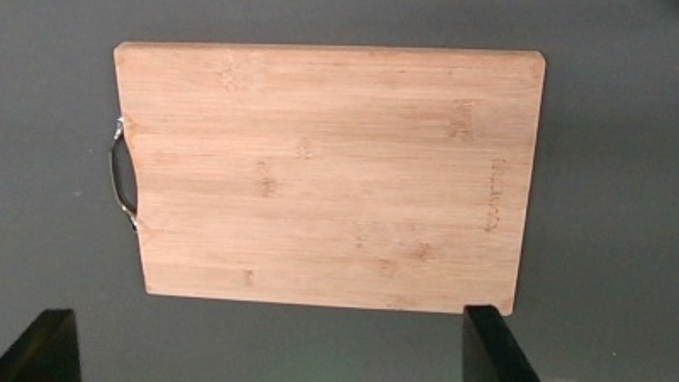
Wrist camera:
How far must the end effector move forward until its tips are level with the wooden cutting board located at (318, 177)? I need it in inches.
About 14.8 inches.
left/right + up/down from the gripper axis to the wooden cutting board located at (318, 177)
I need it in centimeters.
Right by 1.3 centimeters, down by 3.4 centimeters.
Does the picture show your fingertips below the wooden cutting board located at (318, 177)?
Yes.
